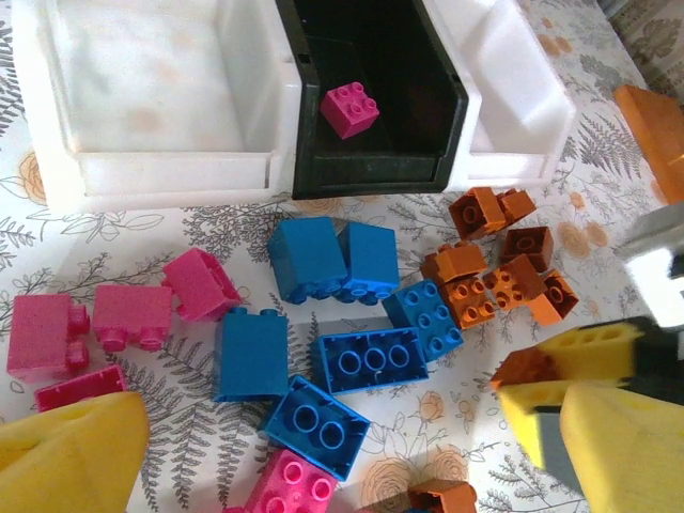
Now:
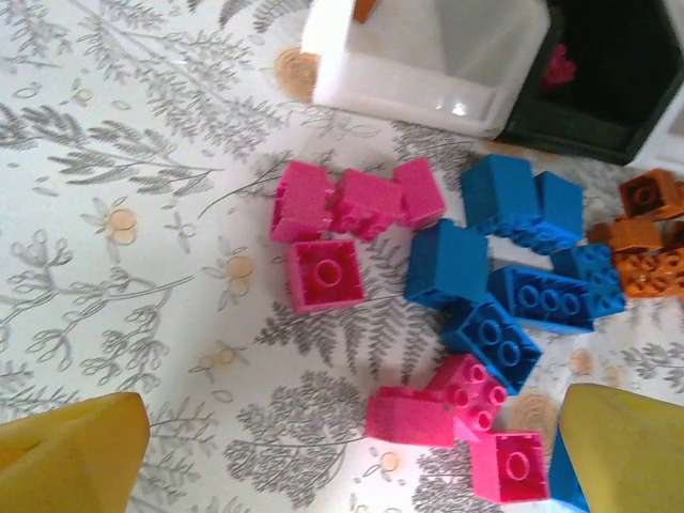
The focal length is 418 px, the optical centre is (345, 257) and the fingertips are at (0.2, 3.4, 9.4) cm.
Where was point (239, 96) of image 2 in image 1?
out of view
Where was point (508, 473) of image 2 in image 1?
out of view
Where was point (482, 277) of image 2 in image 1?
[283, 362]
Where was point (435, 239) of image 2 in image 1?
[223, 335]
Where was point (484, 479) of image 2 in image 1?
out of view
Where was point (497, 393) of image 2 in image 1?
[321, 487]
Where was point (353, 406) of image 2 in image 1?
out of view
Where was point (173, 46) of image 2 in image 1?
out of view
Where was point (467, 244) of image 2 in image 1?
[261, 331]
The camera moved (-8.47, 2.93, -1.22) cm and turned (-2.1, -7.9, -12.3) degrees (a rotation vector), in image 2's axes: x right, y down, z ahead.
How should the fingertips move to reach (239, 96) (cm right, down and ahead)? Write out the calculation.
In image 1: out of view, so can't triangulate
Depth by eye ≈ 23.4 cm
Right of the camera = (x - centre x) * depth / focal length = (239 - 345) * 23.4 / 418 = -5.9 cm
Down from the camera = (y - centre y) * depth / focal length = (96 - 257) * 23.4 / 418 = -9.0 cm
From the fingertips = (right, down, depth) - fingertips = (-5.9, -9.0, 23.4) - (0.2, 3.4, 9.4) = (-6.1, -12.4, 14.0) cm
Would the fingertips close on that exact spot? no
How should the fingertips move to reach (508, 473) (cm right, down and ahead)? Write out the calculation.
In image 1: out of view, so can't triangulate
Depth by eye ≈ 20.5 cm
Right of the camera ≈ 8.1 cm
Down from the camera ≈ 10.8 cm
From the fingertips = (right, down, depth) - fingertips = (8.1, 10.8, 20.5) - (0.2, 3.4, 9.4) = (7.9, 7.4, 11.1) cm
Would the fingertips close on that exact spot? no
